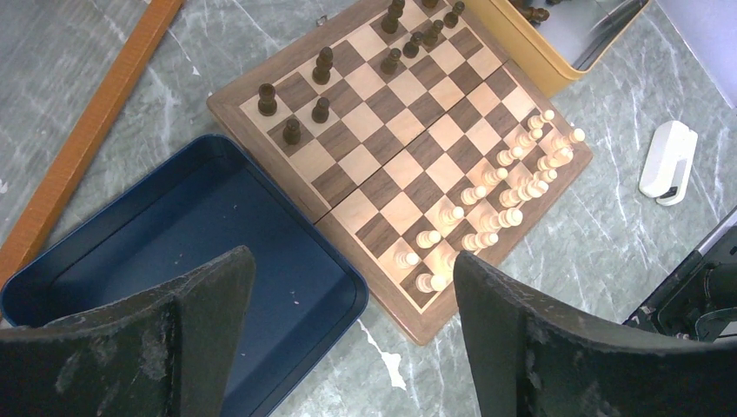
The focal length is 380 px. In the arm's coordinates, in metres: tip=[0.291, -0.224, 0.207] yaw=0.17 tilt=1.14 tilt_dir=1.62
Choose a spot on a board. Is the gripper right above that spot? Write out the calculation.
Board: pixel (380, 167)
Where the gripper would land: (307, 280)
Error right in the picture ≈ 0.060 m
Error up in the picture ≈ 0.103 m
Picture right, in the arm's axes = (cos(yaw), sin(yaw)) = (cos(0.17), sin(0.17)) = (0.986, 0.169)
Picture up, in the arm's axes = (-sin(yaw), cos(yaw)) = (-0.169, 0.986)
Move = error right × picture right + error up × picture up = 0.060 × (0.986, 0.169) + 0.103 × (-0.169, 0.986) = (0.042, 0.112) m
New position = tip + move = (0.291, -0.224) + (0.042, 0.112) = (0.333, -0.112) m
Distance to move = √(0.042² + 0.112²) = 0.120 m
Lined up (within 0.02 m)? 0.120 ≥ 0.02, so no
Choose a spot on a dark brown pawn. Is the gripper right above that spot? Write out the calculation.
Dark brown pawn: pixel (321, 112)
Where the gripper would land: (307, 280)
Error right in the picture ≈ 0.002 m
Error up in the picture ≈ 0.143 m
Picture right, in the arm's axes = (cos(yaw), sin(yaw)) = (cos(0.17), sin(0.17)) = (0.986, 0.169)
Picture up, in the arm's axes = (-sin(yaw), cos(yaw)) = (-0.169, 0.986)
Move = error right × picture right + error up × picture up = 0.002 × (0.986, 0.169) + 0.143 × (-0.169, 0.986) = (-0.022, 0.141) m
New position = tip + move = (0.291, -0.224) + (-0.022, 0.141) = (0.269, -0.083) m
Distance to move = √((-0.022)² + 0.141²) = 0.143 m
Lined up (within 0.02 m)? 0.143 ≥ 0.02, so no
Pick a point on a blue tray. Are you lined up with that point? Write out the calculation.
Blue tray: pixel (206, 206)
Where the gripper would land: (307, 280)
Error right in the picture ≈ -0.090 m
Error up in the picture ≈ 0.061 m
Picture right, in the arm's axes = (cos(yaw), sin(yaw)) = (cos(0.17), sin(0.17)) = (0.986, 0.169)
Picture up, in the arm's axes = (-sin(yaw), cos(yaw)) = (-0.169, 0.986)
Move = error right × picture right + error up × picture up = -0.090 × (0.986, 0.169) + 0.061 × (-0.169, 0.986) = (-0.099, 0.045) m
New position = tip + move = (0.291, -0.224) + (-0.099, 0.045) = (0.192, -0.179) m
Distance to move = √((-0.099)² + 0.045²) = 0.109 m
Lined up (within 0.02 m)? 0.109 ≥ 0.02, so no
